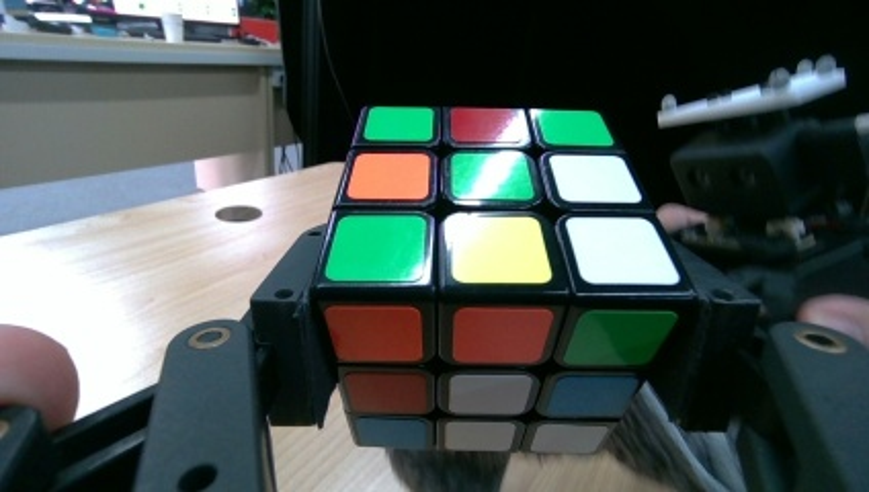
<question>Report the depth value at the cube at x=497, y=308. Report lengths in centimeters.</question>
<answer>That's 7.1 cm.</answer>
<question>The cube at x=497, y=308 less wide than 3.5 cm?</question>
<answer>no</answer>
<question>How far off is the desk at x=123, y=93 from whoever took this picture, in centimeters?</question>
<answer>It's 140.7 cm away.</answer>
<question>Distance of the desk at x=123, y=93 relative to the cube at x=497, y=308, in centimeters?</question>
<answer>I get 174.1 cm.</answer>
